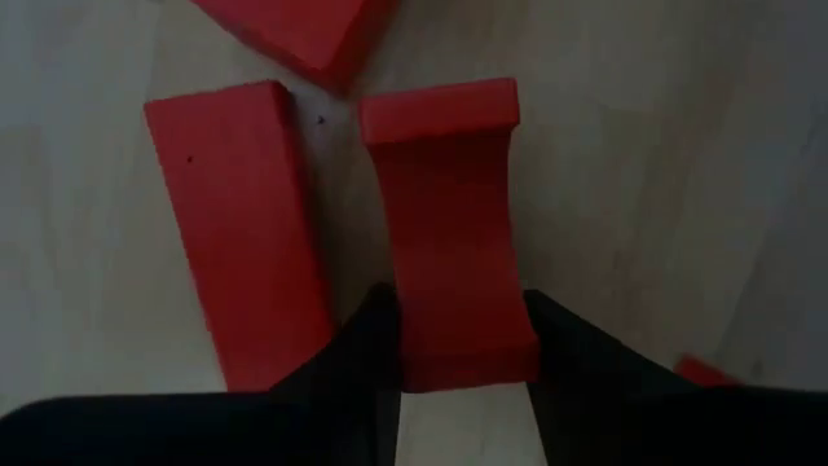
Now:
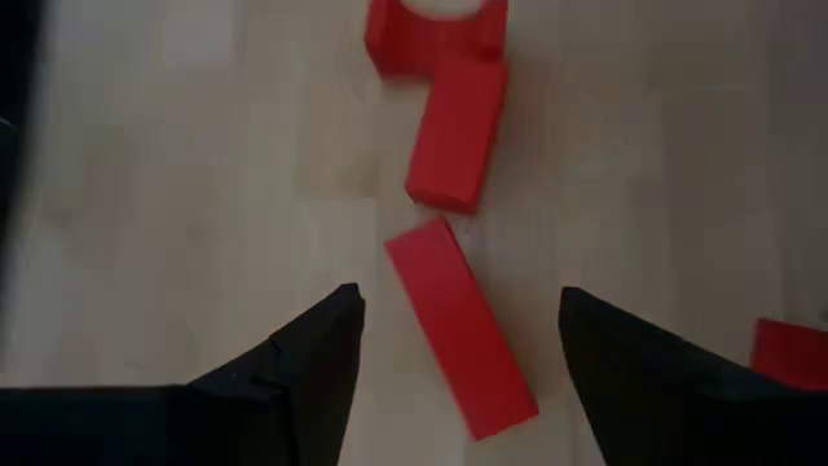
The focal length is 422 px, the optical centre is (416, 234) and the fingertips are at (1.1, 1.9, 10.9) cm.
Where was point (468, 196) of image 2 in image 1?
[326, 61]
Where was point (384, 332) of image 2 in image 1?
[137, 256]
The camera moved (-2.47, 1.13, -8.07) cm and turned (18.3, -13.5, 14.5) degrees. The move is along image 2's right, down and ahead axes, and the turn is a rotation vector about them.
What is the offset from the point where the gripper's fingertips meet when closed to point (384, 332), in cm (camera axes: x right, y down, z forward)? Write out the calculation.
Match in image 1: (137, 256)
Lens distortion: small
With the camera's turn undone = (137, 256) rotated by (-18.3, 13.5, -14.5) degrees = (275, 444)
Disparity in y = 444 − 332 = 112 px
Pixels from centre = 444 − 234 = 210 px
Depth = (focal length × move down − pixels from centre × move ahead) ÷ disparity = (422 × 1.13 − 210 × (-8.07)) ÷ 112 = (476.86 − (-1694.7)) ÷ 112 = 2171.56 ÷ 112 = 19.4 cm
Right of the camera = (x − centre x) × depth ÷ focal length = (384 − 416) × 19.4 ÷ 422 = -1.5 cm
Down from the camera = (y − centre y) × depth ÷ focal length = (332 − 234) × 19.4 ÷ 422 = 4.5 cm
From the fingertips = (right, down, depth) − fingertips = (-1.5, 4.5, 19.4) − (1.1, 1.9, 10.9) = (-2.6, 2.6, 8.5) cm
Would the fingertips close on that exact spot? no
